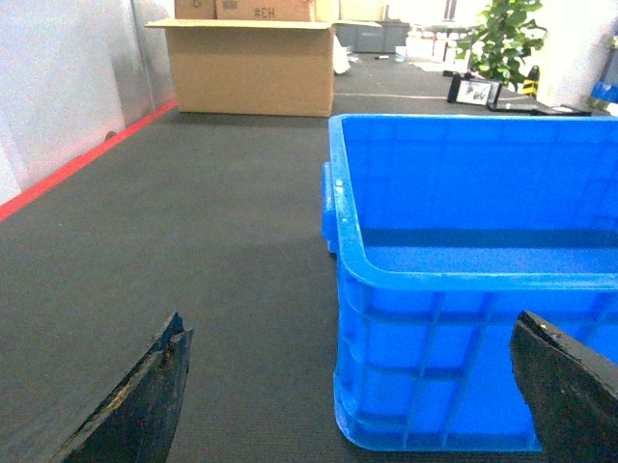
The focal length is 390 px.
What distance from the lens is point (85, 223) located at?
0.58 m

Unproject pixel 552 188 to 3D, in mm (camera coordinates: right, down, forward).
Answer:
(310, -70, 513)

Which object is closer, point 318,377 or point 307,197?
point 318,377

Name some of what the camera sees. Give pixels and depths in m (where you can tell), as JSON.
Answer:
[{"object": "cardboard carton", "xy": [252, 63]}, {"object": "dark floor mat", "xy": [194, 251], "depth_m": 0.519}]

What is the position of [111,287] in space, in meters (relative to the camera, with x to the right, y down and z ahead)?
(-0.237, 0.054, 0.449)

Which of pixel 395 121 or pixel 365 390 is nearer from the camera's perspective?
pixel 365 390

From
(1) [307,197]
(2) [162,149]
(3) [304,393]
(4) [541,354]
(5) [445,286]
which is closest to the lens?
(4) [541,354]

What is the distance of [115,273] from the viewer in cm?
47.4

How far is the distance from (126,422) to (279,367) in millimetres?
292

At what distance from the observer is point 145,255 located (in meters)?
0.51

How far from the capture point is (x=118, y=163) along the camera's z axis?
79.5 cm

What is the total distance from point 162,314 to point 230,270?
98mm

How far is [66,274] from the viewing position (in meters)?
0.47

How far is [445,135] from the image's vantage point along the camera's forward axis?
0.47 m

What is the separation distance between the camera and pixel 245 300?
0.43 metres

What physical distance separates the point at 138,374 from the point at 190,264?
0.43m

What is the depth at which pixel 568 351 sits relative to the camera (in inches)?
3.29

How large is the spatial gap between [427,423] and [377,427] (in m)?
0.04
